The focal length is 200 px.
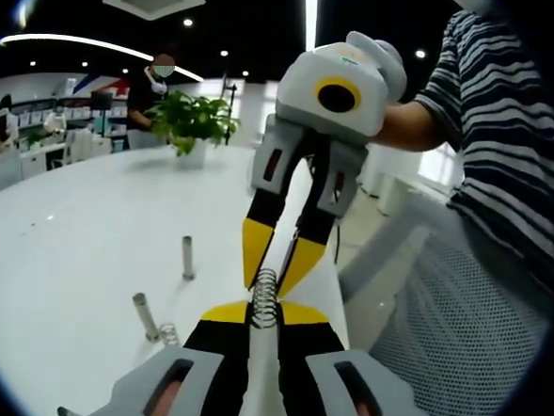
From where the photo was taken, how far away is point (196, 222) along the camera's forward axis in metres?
0.354

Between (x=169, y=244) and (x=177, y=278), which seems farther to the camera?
(x=169, y=244)

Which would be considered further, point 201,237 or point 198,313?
point 201,237

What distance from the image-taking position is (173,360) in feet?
0.145

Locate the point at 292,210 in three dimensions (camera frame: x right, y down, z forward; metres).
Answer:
(0.038, 0.006, 0.502)

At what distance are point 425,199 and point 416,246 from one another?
0.208ft

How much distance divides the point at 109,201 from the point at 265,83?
4.515m

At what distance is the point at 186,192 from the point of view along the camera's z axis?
493 mm

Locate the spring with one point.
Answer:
(266, 295)

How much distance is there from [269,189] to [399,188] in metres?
3.531

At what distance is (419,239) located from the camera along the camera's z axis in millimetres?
207

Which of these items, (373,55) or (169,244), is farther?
(169,244)

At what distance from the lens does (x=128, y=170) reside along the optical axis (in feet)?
1.990

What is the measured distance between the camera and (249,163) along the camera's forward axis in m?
1.063

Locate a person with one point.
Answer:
(163,88)

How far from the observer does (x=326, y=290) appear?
0.244 meters

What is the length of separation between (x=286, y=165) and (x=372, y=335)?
233 mm

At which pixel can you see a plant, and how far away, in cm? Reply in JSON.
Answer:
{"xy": [191, 117], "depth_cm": 66.2}

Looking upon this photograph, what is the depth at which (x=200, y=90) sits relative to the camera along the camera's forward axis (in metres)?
4.088

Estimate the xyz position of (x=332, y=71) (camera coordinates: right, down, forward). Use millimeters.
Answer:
(31, -75, 87)
